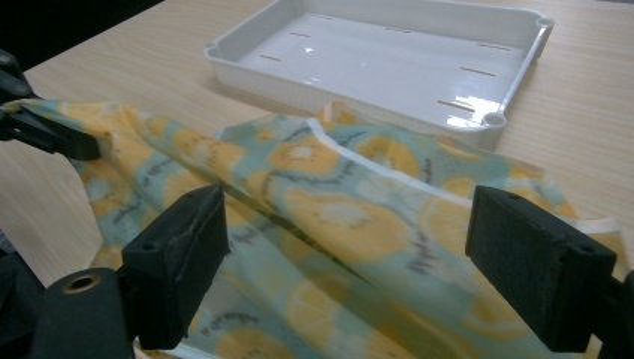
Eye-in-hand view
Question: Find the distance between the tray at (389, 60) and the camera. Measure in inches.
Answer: The tray at (389, 60) appears at a camera distance of 14.6 in.

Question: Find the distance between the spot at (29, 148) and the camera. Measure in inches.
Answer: The spot at (29, 148) appears at a camera distance of 14.1 in.

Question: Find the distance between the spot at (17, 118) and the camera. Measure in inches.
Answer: The spot at (17, 118) appears at a camera distance of 7.1 in.

